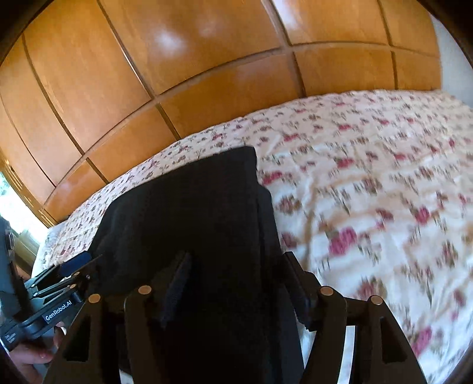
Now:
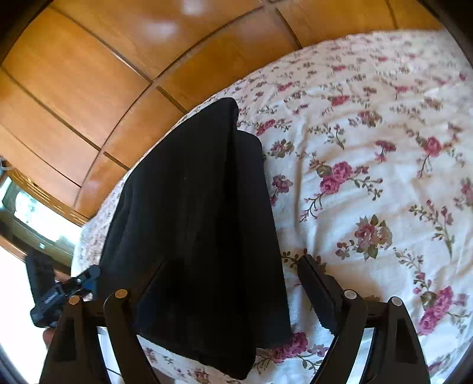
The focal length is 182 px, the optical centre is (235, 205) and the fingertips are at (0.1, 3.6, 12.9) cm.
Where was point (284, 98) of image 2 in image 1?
[291, 150]
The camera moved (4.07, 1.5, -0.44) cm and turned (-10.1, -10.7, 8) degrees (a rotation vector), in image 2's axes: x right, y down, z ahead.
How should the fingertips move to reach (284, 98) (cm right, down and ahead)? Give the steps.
In image 1: (291, 150)
Lens distortion: too large to triangulate
Depth: about 21.7 cm
Right of the camera: about 7.0 cm
Down from the camera: about -15.2 cm
From the fingertips = (right, down, depth) - fingertips = (7.0, -15.2, 21.7) - (0.1, 3.6, 12.9) = (6.9, -18.8, 8.8) cm
Between the fingers? no
